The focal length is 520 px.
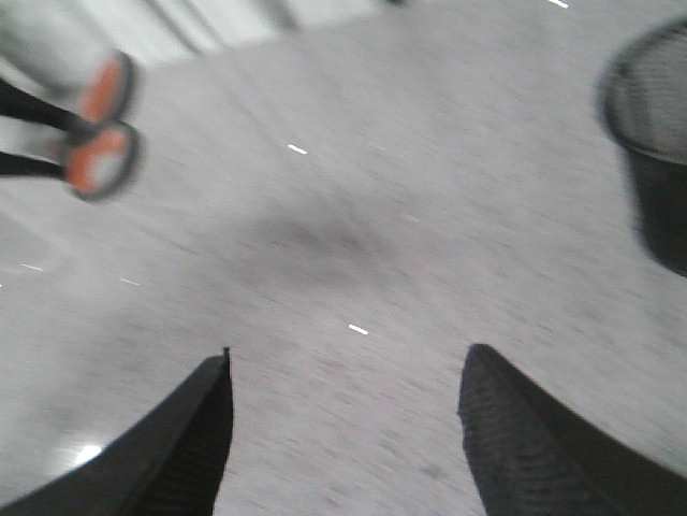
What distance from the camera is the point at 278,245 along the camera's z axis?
456 millimetres

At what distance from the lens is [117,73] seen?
0.275 metres

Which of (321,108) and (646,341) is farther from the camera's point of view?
(321,108)

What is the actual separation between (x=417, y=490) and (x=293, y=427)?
0.095 metres

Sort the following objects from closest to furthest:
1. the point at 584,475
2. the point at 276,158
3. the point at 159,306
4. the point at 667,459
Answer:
the point at 584,475 → the point at 667,459 → the point at 159,306 → the point at 276,158

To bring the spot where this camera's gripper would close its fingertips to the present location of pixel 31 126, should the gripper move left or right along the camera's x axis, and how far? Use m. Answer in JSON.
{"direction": "left", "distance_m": 0.186}

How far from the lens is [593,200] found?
33.1 centimetres

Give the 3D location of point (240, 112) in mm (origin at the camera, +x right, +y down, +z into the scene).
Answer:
(-128, -161, 630)

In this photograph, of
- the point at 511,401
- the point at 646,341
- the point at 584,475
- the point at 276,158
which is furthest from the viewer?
the point at 276,158

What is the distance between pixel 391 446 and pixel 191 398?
0.235 m

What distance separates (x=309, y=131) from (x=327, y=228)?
14.1 centimetres

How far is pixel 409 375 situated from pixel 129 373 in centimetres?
26.5

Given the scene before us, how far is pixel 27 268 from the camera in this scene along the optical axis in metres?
0.672

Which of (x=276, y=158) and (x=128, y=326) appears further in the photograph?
(x=276, y=158)

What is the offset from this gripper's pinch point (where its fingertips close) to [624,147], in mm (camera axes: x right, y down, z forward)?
(119, -75, 113)

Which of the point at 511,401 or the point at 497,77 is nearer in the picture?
the point at 511,401

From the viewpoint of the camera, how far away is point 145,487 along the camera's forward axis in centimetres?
6.8

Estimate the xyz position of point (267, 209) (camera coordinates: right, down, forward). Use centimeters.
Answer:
(-7.5, -3.5, 49.2)

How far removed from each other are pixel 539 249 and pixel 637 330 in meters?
0.075

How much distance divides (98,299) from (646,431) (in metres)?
0.499

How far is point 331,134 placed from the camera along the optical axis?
51.3 centimetres

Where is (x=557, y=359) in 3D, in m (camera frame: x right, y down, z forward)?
(0.114, 0.061, 0.286)

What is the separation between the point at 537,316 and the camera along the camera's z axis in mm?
306

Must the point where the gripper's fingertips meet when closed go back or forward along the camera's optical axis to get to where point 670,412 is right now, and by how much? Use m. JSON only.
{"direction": "forward", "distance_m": 0.129}

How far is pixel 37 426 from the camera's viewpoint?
482 mm

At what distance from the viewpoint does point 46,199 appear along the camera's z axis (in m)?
0.767

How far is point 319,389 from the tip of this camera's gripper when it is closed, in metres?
0.242
